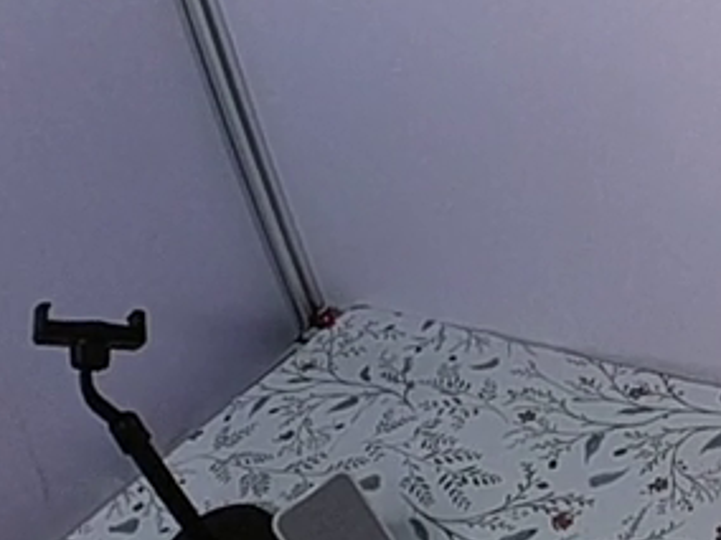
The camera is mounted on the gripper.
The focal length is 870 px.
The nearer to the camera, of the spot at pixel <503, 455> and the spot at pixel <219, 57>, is the spot at pixel <503, 455>.
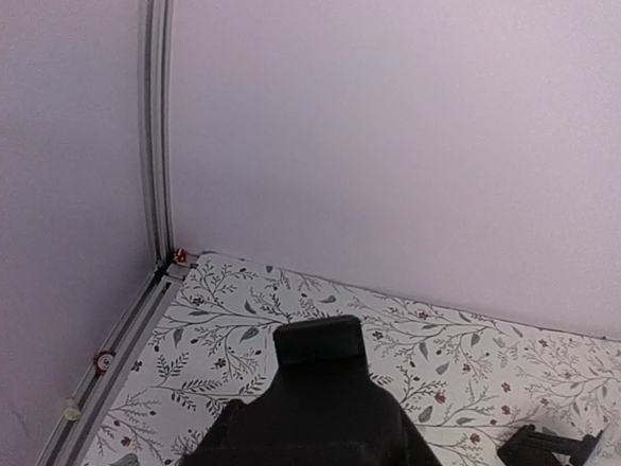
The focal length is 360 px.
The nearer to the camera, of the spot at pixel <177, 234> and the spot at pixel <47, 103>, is the spot at pixel <47, 103>.
